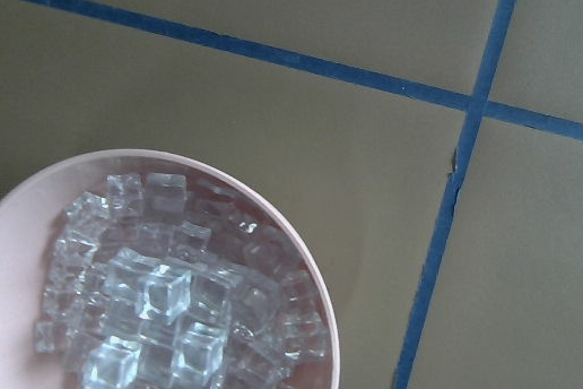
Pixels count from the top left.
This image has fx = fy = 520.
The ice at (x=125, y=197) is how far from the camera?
297 millimetres

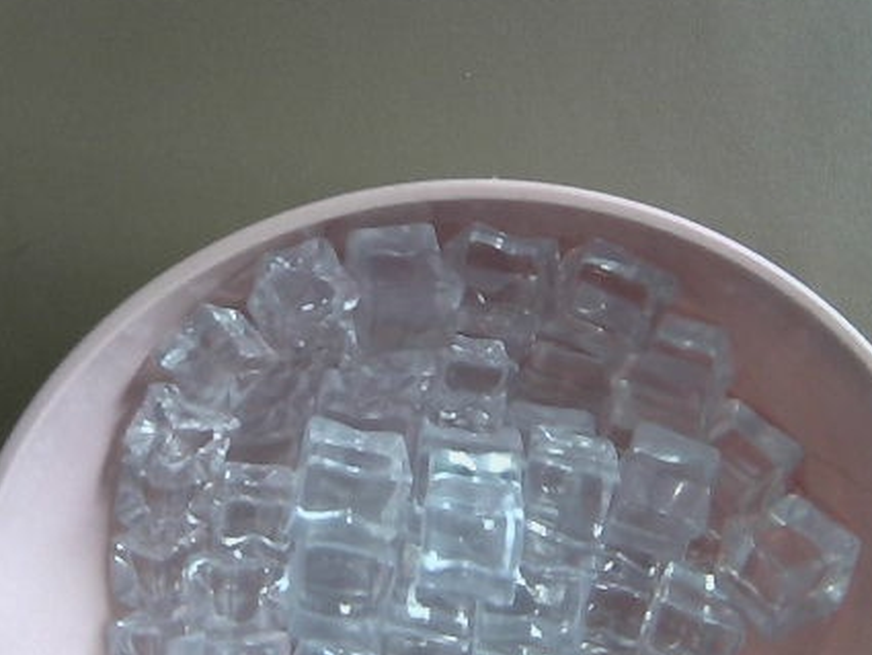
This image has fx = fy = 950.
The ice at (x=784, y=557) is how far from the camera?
222 millimetres

